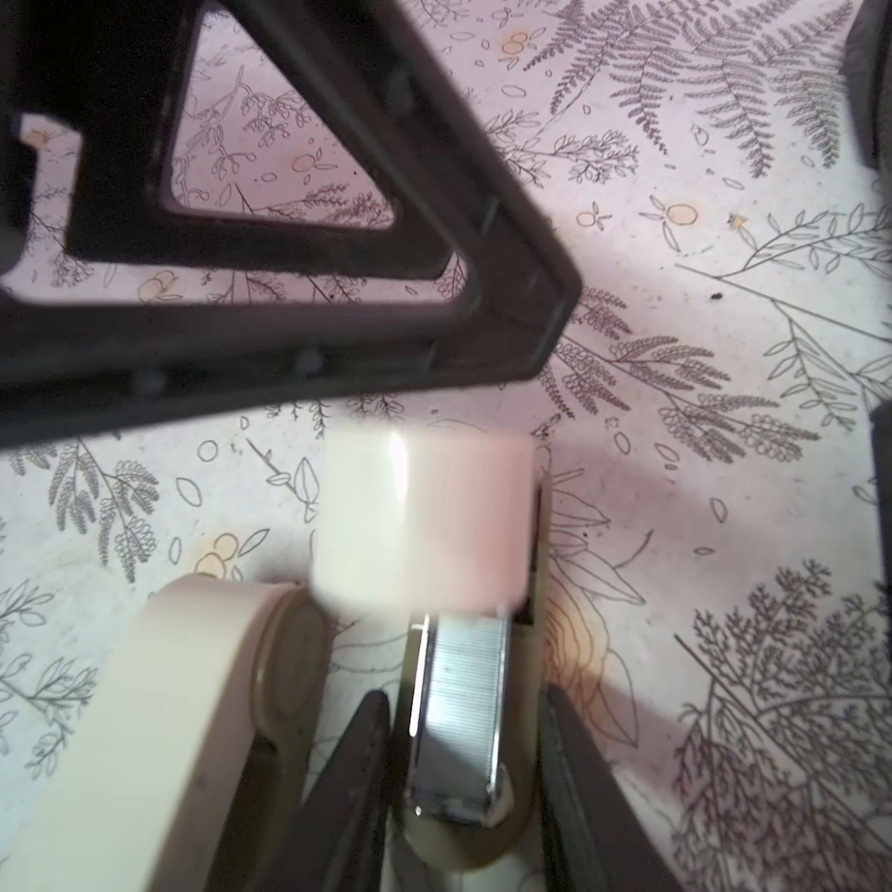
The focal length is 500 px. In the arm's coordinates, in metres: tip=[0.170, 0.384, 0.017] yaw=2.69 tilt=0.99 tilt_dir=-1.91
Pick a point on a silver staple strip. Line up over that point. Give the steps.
Silver staple strip: at (459, 718)
Spot straight below the gripper: (459, 718)
Offset right in the picture ≈ 0.002 m
Offset up in the picture ≈ 0.000 m
Picture right, in the arm's axes = (cos(yaw), sin(yaw)) = (cos(2.69), sin(2.69)) = (-0.900, 0.436)
Picture up, in the arm's axes = (-sin(yaw), cos(yaw)) = (-0.436, -0.900)
Move = offset right * picture right + offset up * picture up = 0.002 * (-0.900, 0.436) + 0.000 * (-0.436, -0.900) = (-0.002, 0.001) m
Target = tip + move = (0.170, 0.384) + (-0.002, 0.001) = (0.168, 0.385) m
Length of the move = sqrt((-0.002)^2 + 0.001^2) = 0.002 m
Lined up already (within 0.02 m)? 0.002 < 0.02, so yes
